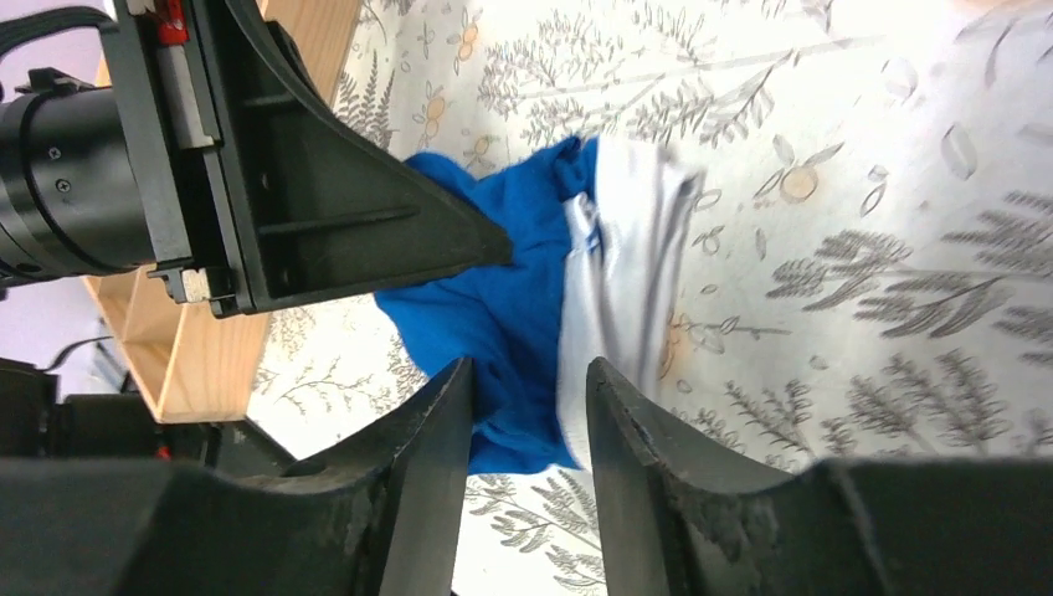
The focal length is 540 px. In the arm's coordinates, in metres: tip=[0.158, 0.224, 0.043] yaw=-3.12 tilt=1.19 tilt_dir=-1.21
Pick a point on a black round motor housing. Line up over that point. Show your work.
Black round motor housing: pixel (75, 232)
Where the gripper would land: (603, 376)
Error right in the image: about -0.104 m
Error up in the image: about 0.040 m
Image right, in the arm's axes = (cos(yaw), sin(yaw)) = (cos(-3.12), sin(-3.12)) = (-1.000, -0.022)
Image up, in the arm's axes = (-sin(yaw), cos(yaw)) = (0.022, -1.000)
Move = error right * image right + error up * image up = -0.104 * (-1.000, -0.022) + 0.040 * (0.022, -1.000) = (0.105, -0.038) m
Target = tip + move = (0.158, 0.224) + (0.105, -0.038) = (0.263, 0.186) m
Distance to move = sqrt(0.105^2 + (-0.038)^2) = 0.112 m
Already lined up (within 0.02 m)? 0.112 >= 0.02, so no
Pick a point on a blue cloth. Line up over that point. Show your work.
Blue cloth: pixel (481, 316)
Where the gripper would land: (603, 376)
Error right in the image: about -0.032 m
Error up in the image: about 0.020 m
Image right, in the arm's axes = (cos(yaw), sin(yaw)) = (cos(-3.12), sin(-3.12)) = (-1.000, -0.022)
Image up, in the arm's axes = (-sin(yaw), cos(yaw)) = (0.022, -1.000)
Move = error right * image right + error up * image up = -0.032 * (-1.000, -0.022) + 0.020 * (0.022, -1.000) = (0.032, -0.019) m
Target = tip + move = (0.158, 0.224) + (0.032, -0.019) = (0.190, 0.205) m
Distance to move = sqrt(0.032^2 + (-0.019)^2) = 0.037 m
Already lined up (within 0.02 m)? 0.037 >= 0.02, so no
